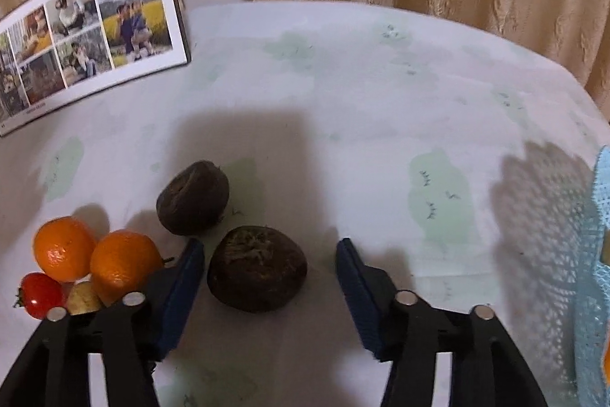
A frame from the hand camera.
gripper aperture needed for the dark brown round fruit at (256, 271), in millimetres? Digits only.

39

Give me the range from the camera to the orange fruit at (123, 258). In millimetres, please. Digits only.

97

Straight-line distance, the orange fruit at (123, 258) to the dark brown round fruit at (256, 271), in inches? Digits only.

2.1

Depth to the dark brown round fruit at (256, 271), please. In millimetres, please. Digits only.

104

